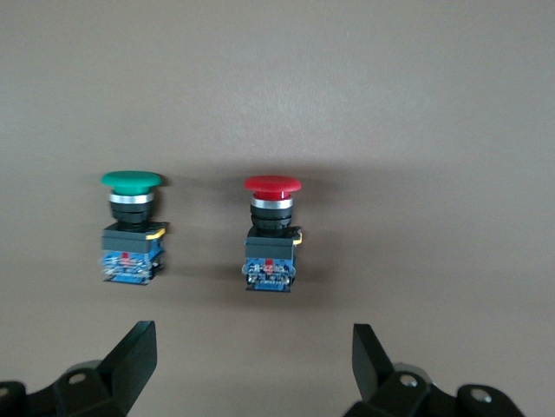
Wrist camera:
**Out of the green button seen at (130,227) and the red button seen at (270,234), which is closer to the end effector?**
The red button.

